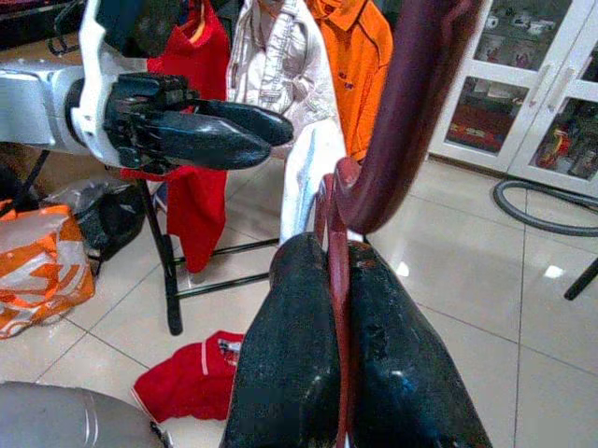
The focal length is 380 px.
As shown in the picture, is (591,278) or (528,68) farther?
(528,68)

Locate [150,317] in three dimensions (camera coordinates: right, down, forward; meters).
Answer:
(-0.436, 0.286, 1.104)

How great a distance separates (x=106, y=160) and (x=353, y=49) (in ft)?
2.276

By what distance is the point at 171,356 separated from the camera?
100.7 centimetres

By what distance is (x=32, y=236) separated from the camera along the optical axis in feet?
2.981

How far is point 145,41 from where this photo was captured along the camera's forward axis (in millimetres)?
214

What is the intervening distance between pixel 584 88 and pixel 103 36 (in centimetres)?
158.4

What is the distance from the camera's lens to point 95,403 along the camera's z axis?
1.223 feet

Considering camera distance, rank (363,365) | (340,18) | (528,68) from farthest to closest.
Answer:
(528,68) → (340,18) → (363,365)

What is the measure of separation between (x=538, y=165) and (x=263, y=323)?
68.89 inches

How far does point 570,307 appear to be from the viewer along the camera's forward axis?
112.6 cm

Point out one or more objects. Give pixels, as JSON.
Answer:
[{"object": "glass cabinet", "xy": [523, 84]}]

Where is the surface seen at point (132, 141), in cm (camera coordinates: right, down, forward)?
(-9.4, -4.5, 21.1)

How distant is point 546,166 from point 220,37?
1356 millimetres

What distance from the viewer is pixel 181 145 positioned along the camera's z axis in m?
0.199

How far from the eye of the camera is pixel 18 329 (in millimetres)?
1050

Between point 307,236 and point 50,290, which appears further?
point 50,290

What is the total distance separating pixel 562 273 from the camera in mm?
1217
